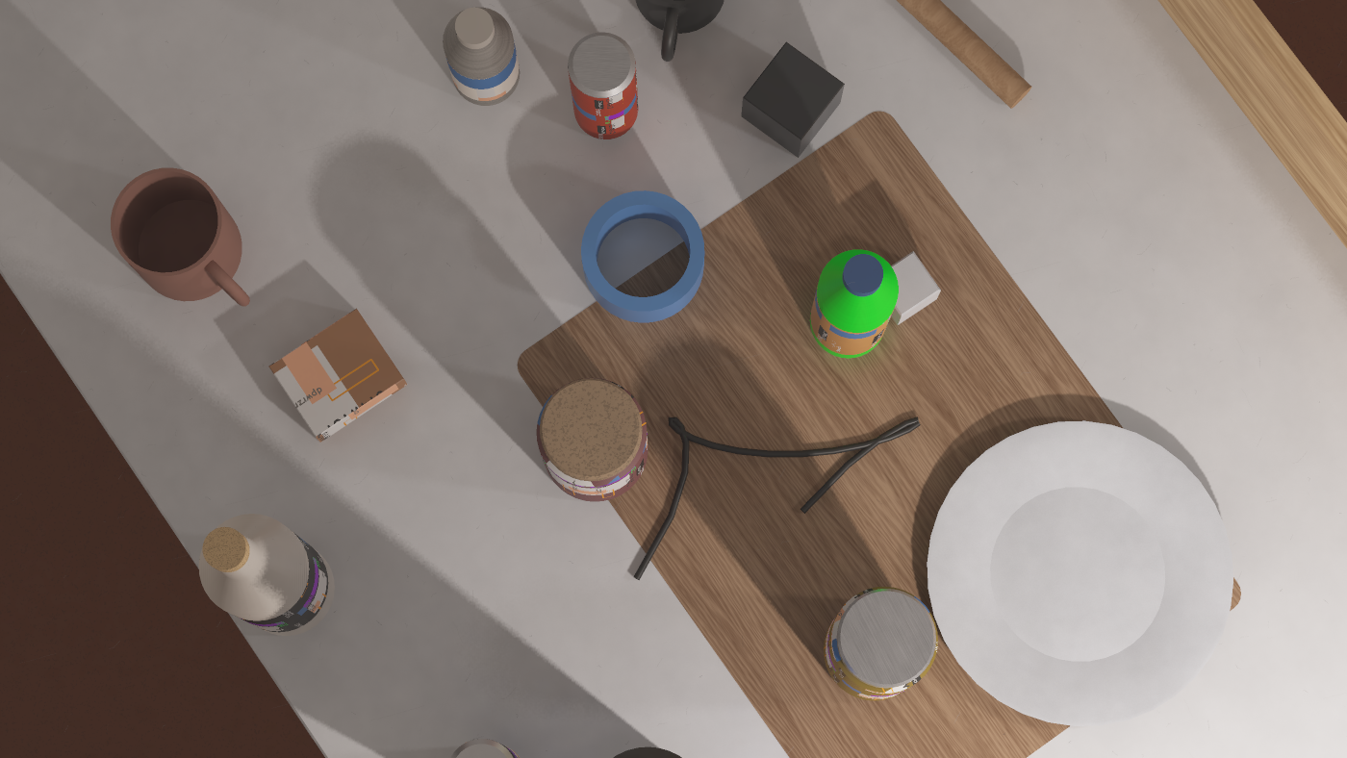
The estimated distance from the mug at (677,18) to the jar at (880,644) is 0.55 m.
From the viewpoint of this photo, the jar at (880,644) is 1.98 m away.
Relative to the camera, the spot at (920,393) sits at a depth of 2.16 m.
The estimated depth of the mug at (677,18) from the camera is 2.17 m.
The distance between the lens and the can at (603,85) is 2.06 m.
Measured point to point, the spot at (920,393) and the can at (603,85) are 0.36 m apart.
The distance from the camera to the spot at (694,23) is 2.19 m.
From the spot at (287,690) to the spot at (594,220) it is 0.45 m.
